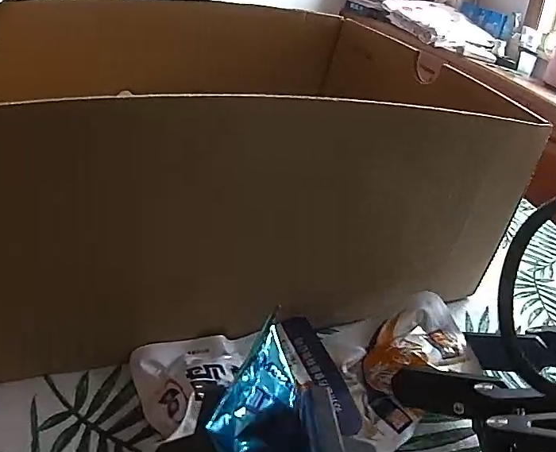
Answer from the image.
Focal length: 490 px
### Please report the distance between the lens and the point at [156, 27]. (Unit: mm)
About 336mm

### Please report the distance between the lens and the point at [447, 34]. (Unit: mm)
About 1589mm

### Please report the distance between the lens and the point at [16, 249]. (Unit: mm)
About 145mm

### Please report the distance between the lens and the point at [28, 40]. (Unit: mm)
About 299mm

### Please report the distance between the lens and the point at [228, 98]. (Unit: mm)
About 146mm

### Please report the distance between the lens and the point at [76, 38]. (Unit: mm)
About 315mm

